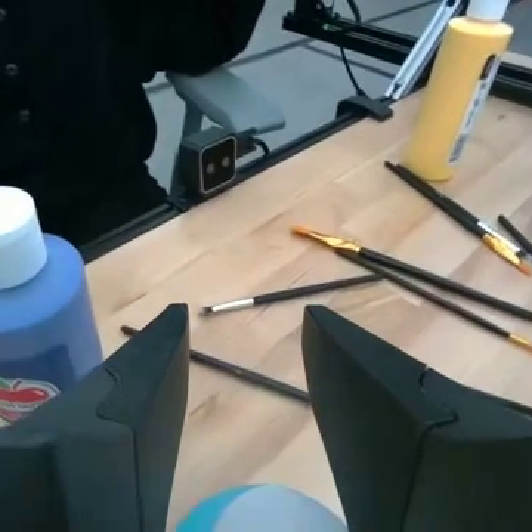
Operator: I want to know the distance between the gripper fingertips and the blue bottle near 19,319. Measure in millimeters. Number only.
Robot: 80
